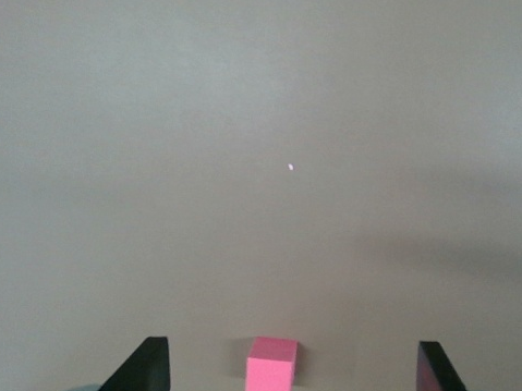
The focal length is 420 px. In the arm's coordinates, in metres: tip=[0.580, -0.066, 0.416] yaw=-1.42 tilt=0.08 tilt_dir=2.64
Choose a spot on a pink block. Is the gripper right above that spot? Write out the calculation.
Pink block: at (271, 355)
Going straight down, the gripper lands at: (327, 203)
Error right in the picture ≈ -0.079 m
Error up in the picture ≈ -0.206 m
Picture right, in the arm's axes = (cos(yaw), sin(yaw)) = (cos(-1.42), sin(-1.42)) = (0.150, -0.989)
Picture up, in the arm's axes = (-sin(yaw), cos(yaw)) = (0.989, 0.150)
Move = error right * picture right + error up * picture up = -0.079 * (0.150, -0.989) + (-0.206) * (0.989, 0.150) = (-0.216, 0.047) m
Goal = tip + move = (0.580, -0.066) + (-0.216, 0.047) = (0.364, -0.019) m
Distance to move = sqrt((-0.216)^2 + 0.047^2) = 0.221 m
Lined up (within 0.02 m)? 0.221 >= 0.02, so no
